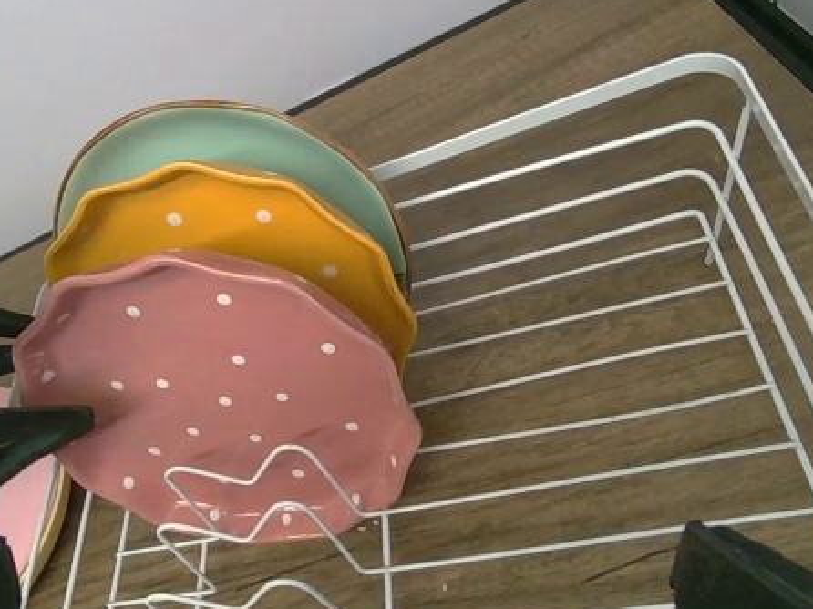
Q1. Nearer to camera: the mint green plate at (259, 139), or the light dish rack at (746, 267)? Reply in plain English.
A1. Checking the mint green plate at (259, 139) against the light dish rack at (746, 267), the one with less depth is the mint green plate.

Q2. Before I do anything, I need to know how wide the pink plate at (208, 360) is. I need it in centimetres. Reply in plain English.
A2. From the image, the width of the pink plate at (208, 360) is estimated at 19.1cm.

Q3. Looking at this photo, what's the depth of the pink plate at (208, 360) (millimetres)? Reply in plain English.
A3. The camera is separated from the pink plate at (208, 360) by 329mm.

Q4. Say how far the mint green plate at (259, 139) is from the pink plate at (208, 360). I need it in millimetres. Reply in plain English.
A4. Straight-line distance, the mint green plate at (259, 139) to the pink plate at (208, 360): 104mm.

